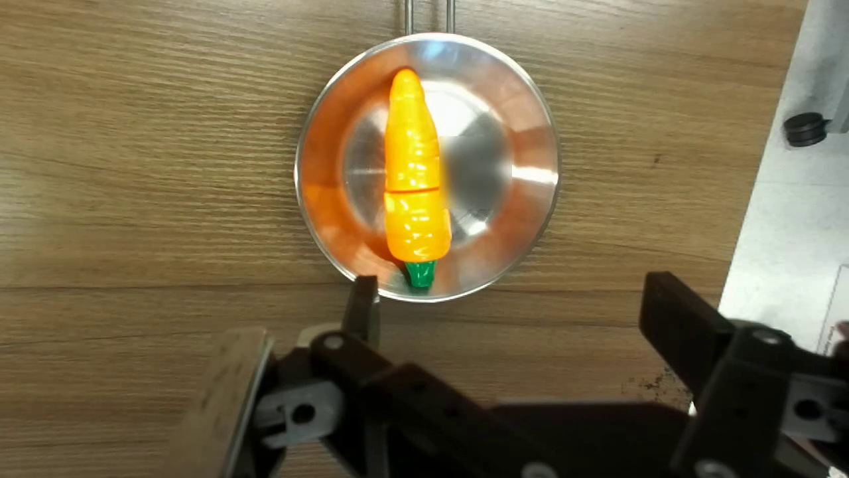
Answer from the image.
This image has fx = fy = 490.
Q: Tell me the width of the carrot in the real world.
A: 3.0 centimetres
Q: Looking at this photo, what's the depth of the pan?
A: 27.9 centimetres
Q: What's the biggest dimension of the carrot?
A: 11.7 centimetres
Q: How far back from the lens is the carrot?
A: 24.2 centimetres
